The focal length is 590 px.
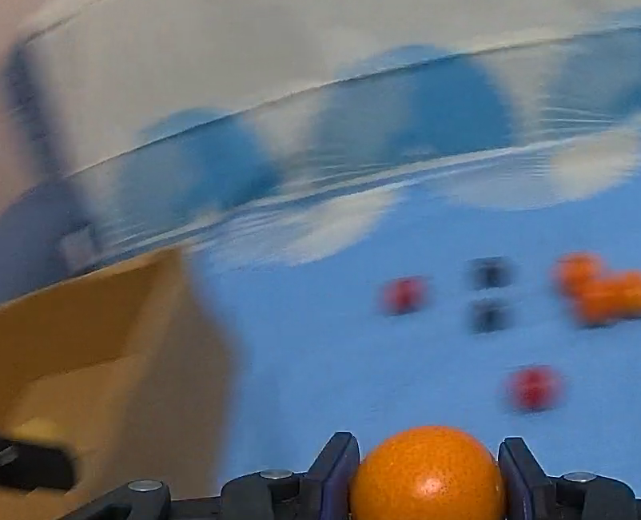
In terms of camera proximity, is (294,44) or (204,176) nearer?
(294,44)

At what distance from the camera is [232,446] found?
46.9 cm

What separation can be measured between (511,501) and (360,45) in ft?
2.146

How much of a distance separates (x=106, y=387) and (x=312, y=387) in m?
0.221

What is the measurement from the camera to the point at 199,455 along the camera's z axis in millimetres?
438

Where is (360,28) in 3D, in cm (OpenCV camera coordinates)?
(3.9, -27.7, 67.8)

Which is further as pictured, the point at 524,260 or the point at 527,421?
the point at 524,260

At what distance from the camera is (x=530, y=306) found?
1.547ft

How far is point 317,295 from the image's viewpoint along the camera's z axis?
1.975 feet

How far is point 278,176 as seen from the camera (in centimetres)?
76.2

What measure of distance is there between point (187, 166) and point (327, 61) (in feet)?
0.754

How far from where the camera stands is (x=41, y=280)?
0.722 m

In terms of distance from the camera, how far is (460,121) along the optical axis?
69.4cm

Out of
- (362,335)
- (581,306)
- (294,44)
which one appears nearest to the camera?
(581,306)

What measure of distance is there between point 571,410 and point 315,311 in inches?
11.02

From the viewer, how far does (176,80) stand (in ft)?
2.443

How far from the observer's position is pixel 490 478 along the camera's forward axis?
0.365 ft

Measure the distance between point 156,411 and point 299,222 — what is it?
373 millimetres

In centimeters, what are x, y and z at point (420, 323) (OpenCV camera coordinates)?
(8.5, 5.5, 50.6)

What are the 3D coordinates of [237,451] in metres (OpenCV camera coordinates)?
(-0.070, 0.151, 0.462)

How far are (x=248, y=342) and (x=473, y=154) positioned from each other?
0.351 metres

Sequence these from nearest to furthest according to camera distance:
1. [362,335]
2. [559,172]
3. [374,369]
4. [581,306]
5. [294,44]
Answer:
[581,306], [374,369], [362,335], [559,172], [294,44]
